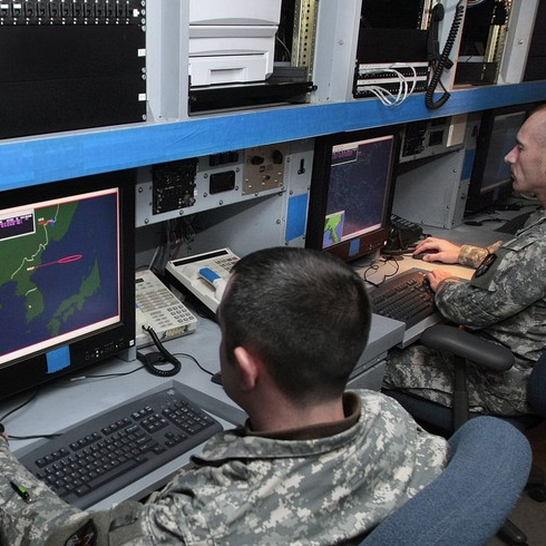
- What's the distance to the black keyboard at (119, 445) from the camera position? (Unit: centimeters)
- The depth is 154.2 centimeters.
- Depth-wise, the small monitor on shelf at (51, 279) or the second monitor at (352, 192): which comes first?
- That would be the small monitor on shelf.
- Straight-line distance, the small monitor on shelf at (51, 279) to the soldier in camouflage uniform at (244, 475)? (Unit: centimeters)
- I get 64.5 centimeters.
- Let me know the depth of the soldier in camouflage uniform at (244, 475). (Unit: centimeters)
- I'd estimate 116.7 centimeters.
